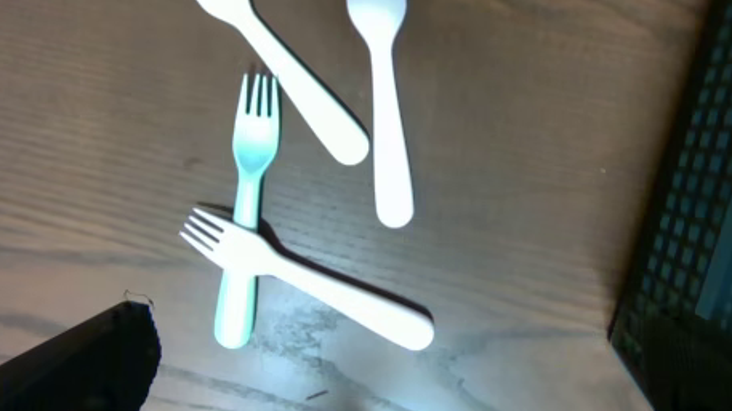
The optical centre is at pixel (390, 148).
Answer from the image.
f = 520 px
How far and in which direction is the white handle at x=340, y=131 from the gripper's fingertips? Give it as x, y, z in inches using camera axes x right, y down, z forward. (-1.1, -1.7, 8.1)
